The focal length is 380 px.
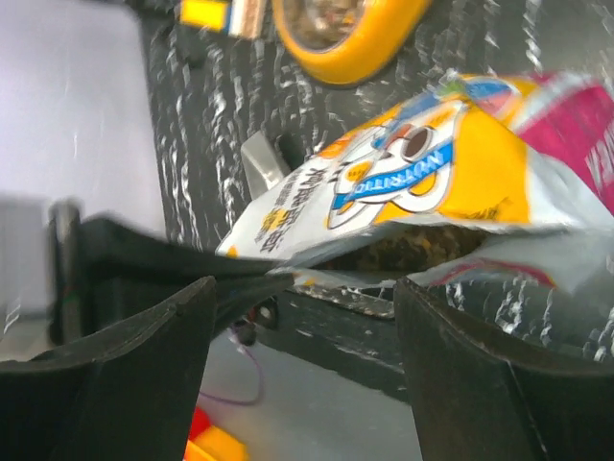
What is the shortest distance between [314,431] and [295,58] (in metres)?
0.633

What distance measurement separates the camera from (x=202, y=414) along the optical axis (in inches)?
37.59

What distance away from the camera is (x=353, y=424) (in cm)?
62.7

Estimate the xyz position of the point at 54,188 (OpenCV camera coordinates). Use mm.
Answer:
(-498, -90, 732)

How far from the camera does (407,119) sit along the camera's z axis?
11.07 inches

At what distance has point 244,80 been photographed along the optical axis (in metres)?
0.610

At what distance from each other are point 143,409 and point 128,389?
0.034 feet

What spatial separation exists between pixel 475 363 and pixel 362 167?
221mm

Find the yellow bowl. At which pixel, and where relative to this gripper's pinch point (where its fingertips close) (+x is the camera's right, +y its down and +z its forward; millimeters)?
(345, 34), offset (47, -258, 297)

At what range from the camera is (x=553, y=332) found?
403 millimetres

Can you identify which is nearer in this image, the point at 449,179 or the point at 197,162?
the point at 449,179

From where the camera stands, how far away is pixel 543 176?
0.611 feet

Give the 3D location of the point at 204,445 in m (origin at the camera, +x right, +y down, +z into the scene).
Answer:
(-0.244, 0.499, 0.884)

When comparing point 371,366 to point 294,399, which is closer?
point 371,366

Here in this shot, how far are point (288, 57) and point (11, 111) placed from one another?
517 millimetres

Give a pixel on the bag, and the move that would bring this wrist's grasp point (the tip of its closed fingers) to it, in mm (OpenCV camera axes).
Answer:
[403,178], offset (62, -55, 90)

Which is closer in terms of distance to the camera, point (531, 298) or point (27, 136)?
point (531, 298)

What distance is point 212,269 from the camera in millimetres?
204

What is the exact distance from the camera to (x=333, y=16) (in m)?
0.458
